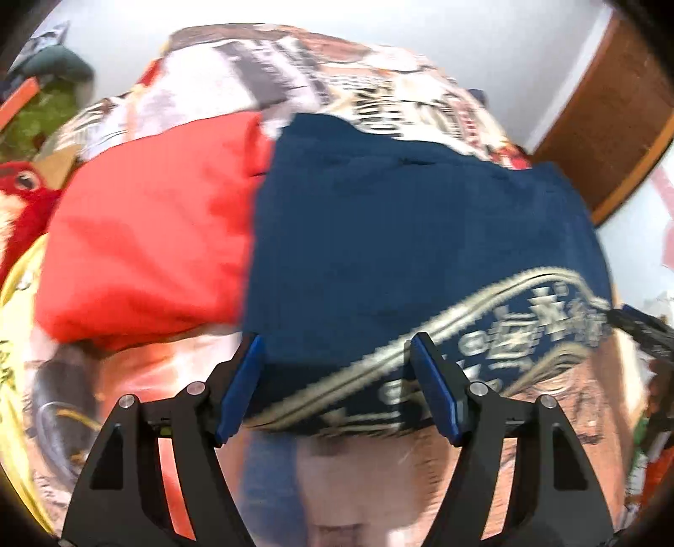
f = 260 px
Say the depth of the large navy garment seen at <400, 235>. Answer in m. -> ~0.143 m.
I need to know if the red cloth seen at <147, 235> is closer than 0.06 m to the camera. -> No.
For this image, is point <298, 96> less than 0.2 m away from the camera? -> No.
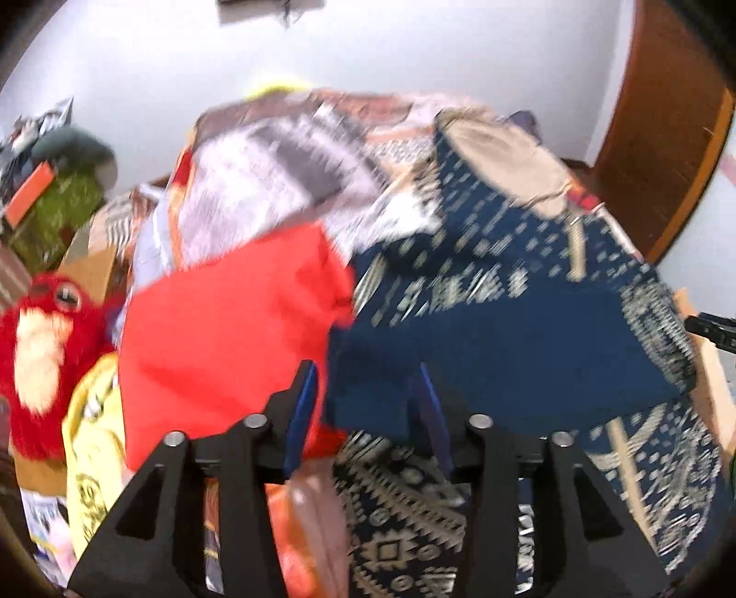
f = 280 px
Say the depth of point <466, 486>. Answer in m. -> ~0.140 m.
I need to know if point <390, 471> is closer than 0.07 m to the camera. -> No.
For this image, is the red cloth seen at <221, 331> less than 0.3 m away from the camera? -> Yes.
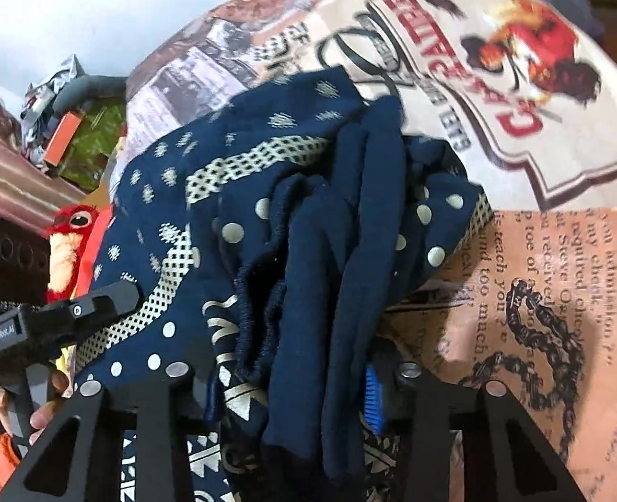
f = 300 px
Say the depth of point <255, 472>. Answer in m. -> ~0.077 m.
I need to know if point <340, 255> is closer than 0.2 m to the camera. -> Yes.
For this image, is the bed seen at <538, 259> less than 0.3 m away from the camera? -> Yes.
